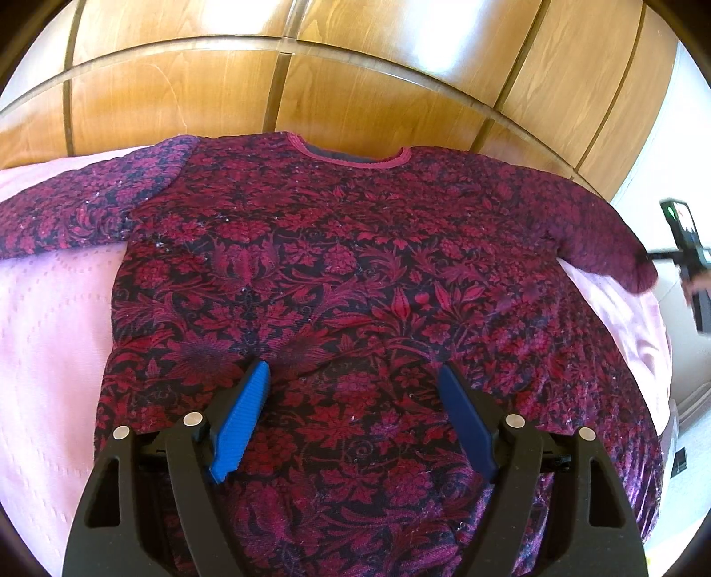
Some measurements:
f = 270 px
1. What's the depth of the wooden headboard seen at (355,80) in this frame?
That's 315 mm.
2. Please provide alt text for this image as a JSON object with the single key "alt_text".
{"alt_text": "A dark red and black floral garment laid out on a pink sheet in front of a wooden headboard, with gripper fingers in the foreground."}
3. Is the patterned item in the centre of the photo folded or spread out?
Spread out
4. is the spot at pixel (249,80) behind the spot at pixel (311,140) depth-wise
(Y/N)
N
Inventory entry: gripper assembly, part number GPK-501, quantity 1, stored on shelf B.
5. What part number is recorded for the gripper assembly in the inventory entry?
GPK-501
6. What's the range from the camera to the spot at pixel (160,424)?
It's roughly 75 mm from the lens.
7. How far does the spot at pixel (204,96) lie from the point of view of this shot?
Approximately 267 mm.
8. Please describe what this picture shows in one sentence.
A long-sleeved garment with a dark red and black floral pattern lies on a pink-covered bed with a panelled wooden headboard, while two black gripper fingers with blue pads appear in the foreground and a hand holds a dark device at the right edge.
